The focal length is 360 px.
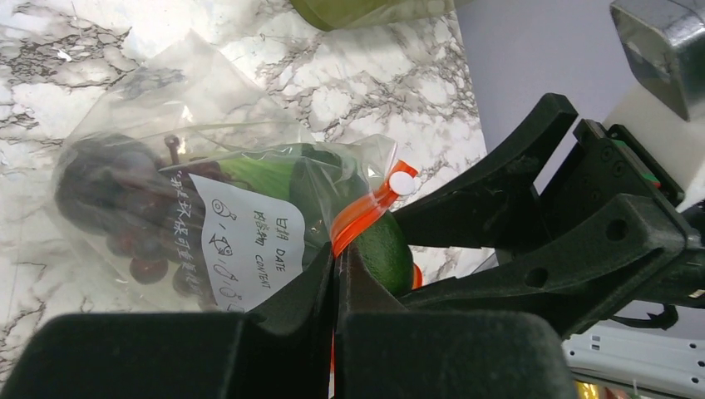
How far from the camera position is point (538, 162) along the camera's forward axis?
18.6 cm

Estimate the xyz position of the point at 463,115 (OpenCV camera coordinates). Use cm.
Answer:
(20.3, -16.7, 68.1)

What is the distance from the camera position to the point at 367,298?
0.086m

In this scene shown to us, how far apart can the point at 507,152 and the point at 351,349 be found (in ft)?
0.592

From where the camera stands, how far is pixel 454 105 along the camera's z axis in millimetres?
662

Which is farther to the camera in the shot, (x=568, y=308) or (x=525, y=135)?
(x=525, y=135)

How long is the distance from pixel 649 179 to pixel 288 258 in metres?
0.145

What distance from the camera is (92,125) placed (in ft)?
0.920

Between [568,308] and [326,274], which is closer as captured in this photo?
[326,274]

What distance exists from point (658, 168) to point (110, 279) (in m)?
0.353

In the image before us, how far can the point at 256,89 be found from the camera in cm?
38.6

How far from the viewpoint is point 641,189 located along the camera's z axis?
0.131 meters

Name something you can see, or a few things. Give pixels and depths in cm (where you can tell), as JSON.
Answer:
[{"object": "orange-red zipper", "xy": [362, 214], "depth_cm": 14.0}, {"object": "white label", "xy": [244, 245]}]

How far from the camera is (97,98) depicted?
0.287 metres

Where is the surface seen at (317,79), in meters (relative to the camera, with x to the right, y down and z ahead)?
(-0.047, -0.154, 0.445)

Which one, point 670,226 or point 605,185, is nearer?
point 670,226

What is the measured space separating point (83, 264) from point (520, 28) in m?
0.740

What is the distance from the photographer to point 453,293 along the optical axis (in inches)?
6.30
